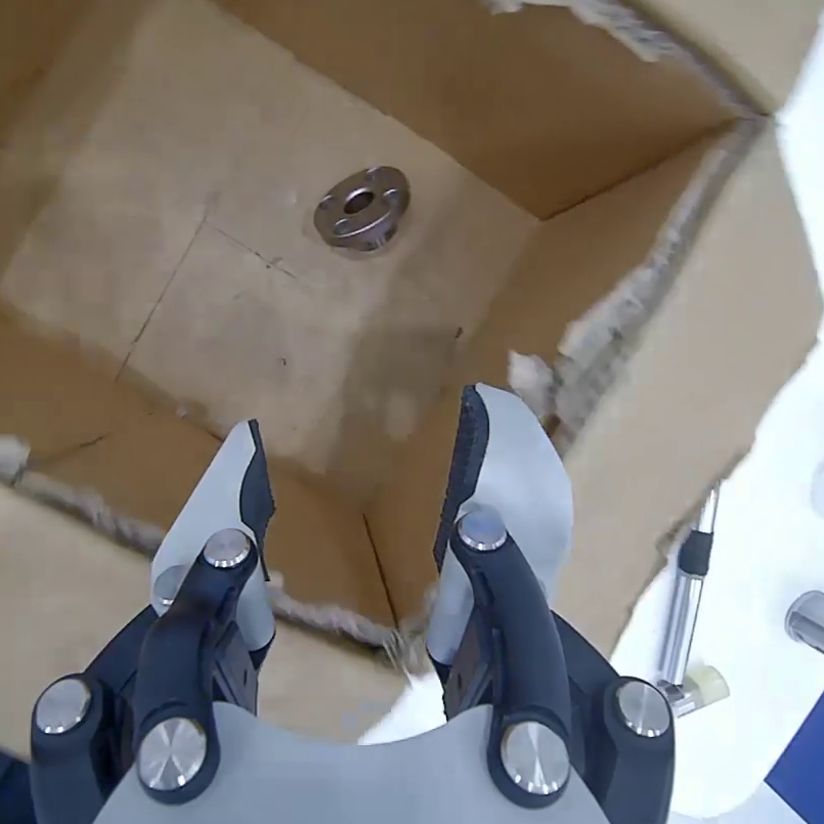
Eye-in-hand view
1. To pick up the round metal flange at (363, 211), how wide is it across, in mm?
About 62 mm.
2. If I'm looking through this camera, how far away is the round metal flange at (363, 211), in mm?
About 282 mm.
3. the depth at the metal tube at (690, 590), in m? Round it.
About 0.37 m.
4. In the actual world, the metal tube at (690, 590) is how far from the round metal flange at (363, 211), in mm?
About 368 mm.
